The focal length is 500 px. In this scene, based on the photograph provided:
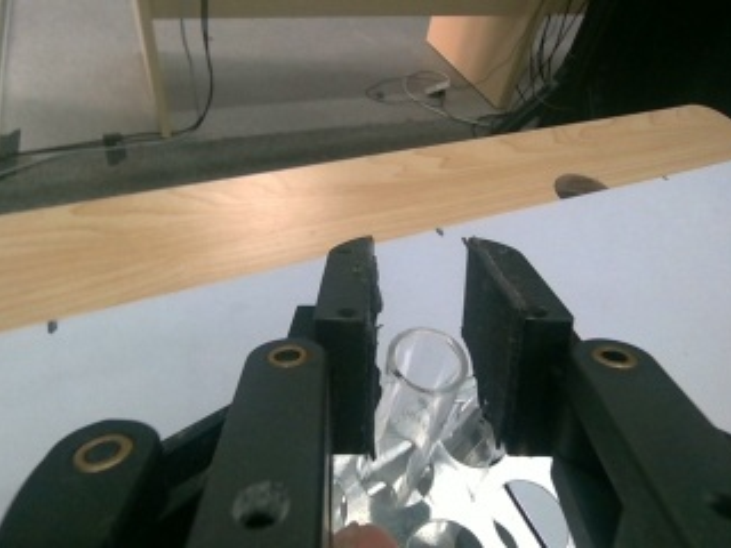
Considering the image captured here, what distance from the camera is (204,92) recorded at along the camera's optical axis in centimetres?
164.0

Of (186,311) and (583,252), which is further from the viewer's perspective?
(583,252)

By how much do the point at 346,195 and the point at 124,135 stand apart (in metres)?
1.346

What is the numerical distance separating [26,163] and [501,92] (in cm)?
149.1

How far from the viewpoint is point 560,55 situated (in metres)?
1.590

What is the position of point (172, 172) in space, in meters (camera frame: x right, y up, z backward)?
(-0.527, 0.277, -1.354)

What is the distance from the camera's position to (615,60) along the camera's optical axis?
122.9 centimetres

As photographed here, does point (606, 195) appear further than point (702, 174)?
No

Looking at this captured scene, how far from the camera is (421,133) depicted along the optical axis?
1635 millimetres

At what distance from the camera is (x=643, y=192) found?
346mm

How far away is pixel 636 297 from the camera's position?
0.905 ft

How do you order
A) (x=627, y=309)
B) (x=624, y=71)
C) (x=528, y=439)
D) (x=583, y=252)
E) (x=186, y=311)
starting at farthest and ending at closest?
(x=624, y=71), (x=583, y=252), (x=627, y=309), (x=186, y=311), (x=528, y=439)

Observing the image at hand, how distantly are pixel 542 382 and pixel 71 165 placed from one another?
1.517 m

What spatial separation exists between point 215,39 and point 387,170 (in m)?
1.861

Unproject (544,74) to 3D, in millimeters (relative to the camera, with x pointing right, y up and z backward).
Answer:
(599, 668, -1645)

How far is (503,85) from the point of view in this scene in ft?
5.684

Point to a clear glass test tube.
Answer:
[421, 377]

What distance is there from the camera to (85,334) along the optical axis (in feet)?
0.705
